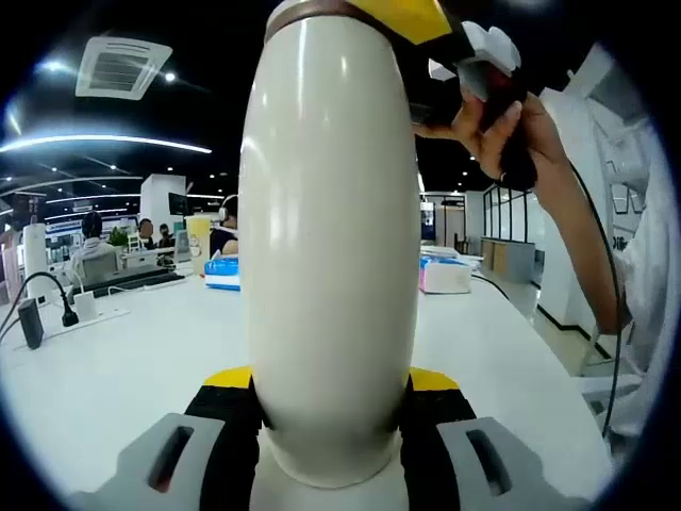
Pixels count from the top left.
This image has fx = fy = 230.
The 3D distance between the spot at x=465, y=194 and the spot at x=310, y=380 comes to 256.4 inches.
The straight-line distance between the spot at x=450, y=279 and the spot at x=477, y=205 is 249.4 inches.
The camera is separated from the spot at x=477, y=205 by 211.5 inches.
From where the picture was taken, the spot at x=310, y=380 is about 2.5 inches away.
